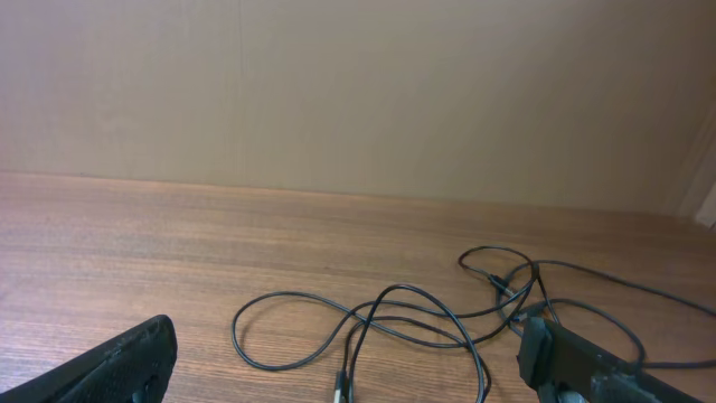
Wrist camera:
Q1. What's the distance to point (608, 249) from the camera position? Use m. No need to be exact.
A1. 0.50m

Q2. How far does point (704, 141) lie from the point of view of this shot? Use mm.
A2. 557mm

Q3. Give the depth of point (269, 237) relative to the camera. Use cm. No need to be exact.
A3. 49cm

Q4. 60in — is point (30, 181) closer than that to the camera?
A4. yes

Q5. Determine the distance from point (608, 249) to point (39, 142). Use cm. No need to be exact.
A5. 94cm

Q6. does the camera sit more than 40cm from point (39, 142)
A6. yes

